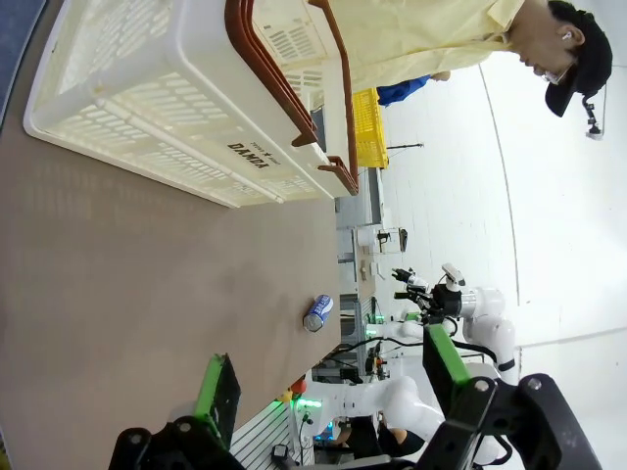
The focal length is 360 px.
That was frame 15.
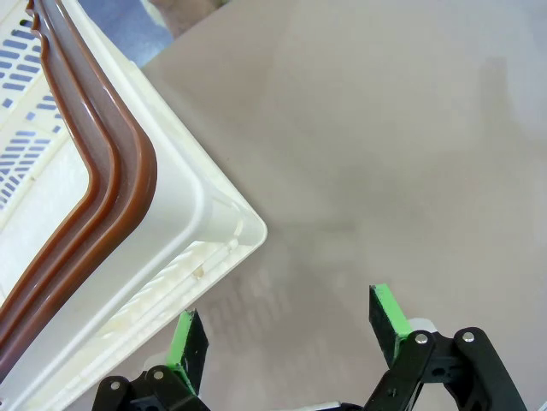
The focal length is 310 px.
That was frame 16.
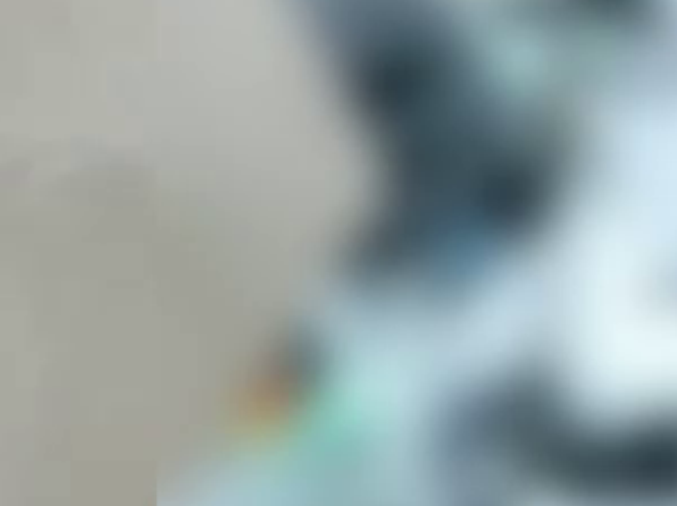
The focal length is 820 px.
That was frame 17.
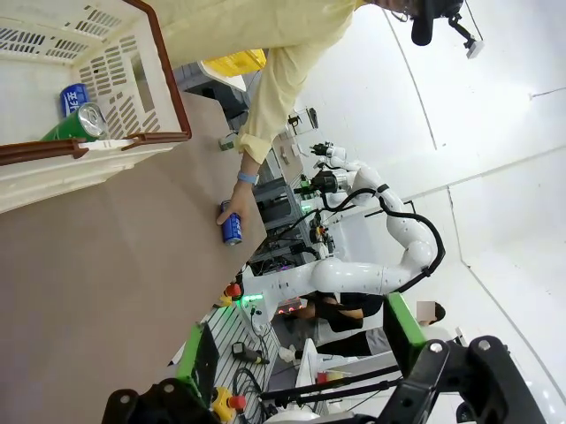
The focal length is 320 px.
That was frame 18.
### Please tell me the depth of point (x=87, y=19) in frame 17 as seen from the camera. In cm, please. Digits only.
65.4

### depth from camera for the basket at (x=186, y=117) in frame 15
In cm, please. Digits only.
24.3

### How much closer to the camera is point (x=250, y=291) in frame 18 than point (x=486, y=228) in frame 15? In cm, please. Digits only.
319.4

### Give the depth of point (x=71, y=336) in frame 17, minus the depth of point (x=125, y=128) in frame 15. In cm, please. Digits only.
28.9

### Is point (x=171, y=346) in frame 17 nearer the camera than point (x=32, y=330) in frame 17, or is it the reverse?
point (x=32, y=330) in frame 17

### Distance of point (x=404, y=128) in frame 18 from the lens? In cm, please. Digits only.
435.8

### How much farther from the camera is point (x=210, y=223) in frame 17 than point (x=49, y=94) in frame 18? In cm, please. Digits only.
30.4

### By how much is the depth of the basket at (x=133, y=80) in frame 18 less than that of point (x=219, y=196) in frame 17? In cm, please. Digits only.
28.2

